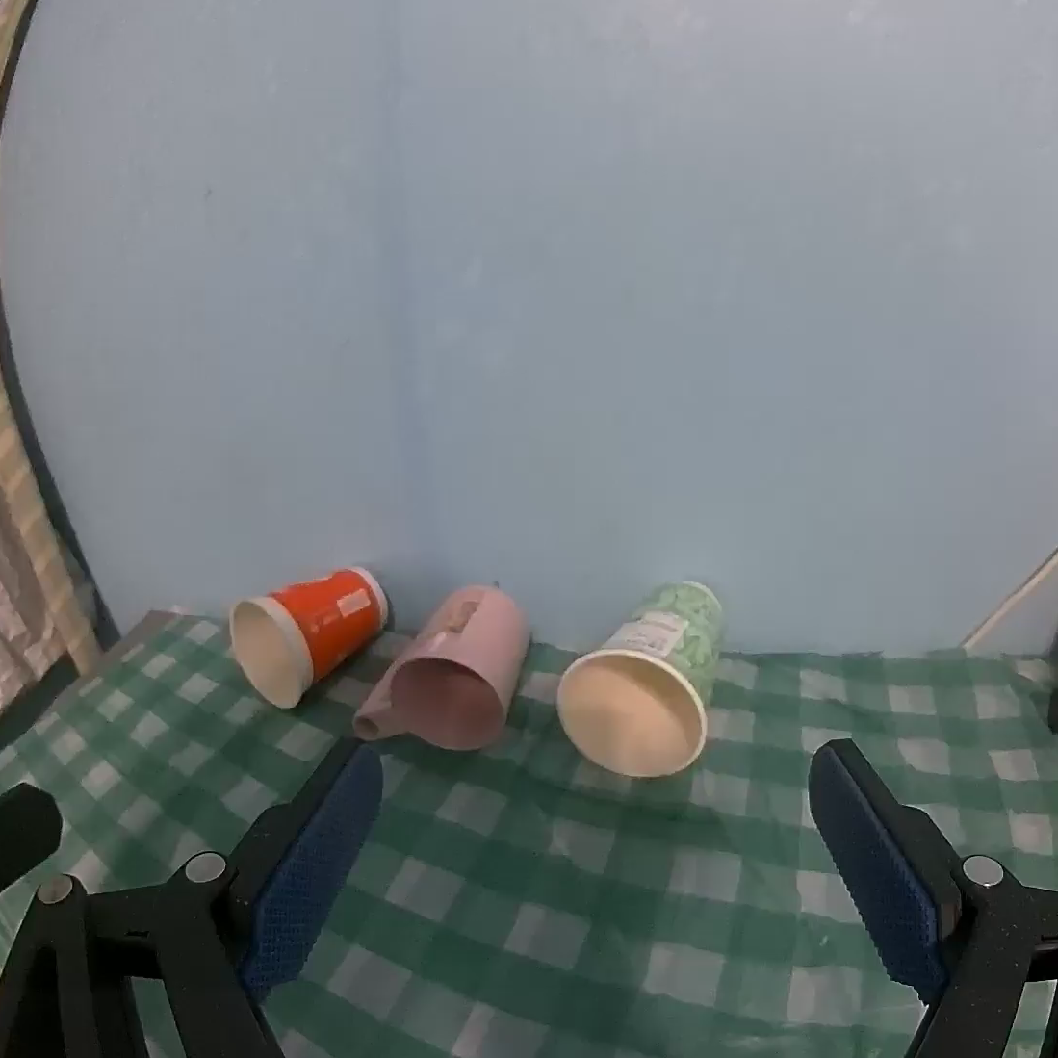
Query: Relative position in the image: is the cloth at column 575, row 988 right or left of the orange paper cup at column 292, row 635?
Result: right
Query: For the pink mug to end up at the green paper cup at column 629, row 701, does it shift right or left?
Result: right
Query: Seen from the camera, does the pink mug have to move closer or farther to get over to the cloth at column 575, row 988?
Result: closer
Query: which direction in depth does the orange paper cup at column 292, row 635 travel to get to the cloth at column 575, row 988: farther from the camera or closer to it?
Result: closer
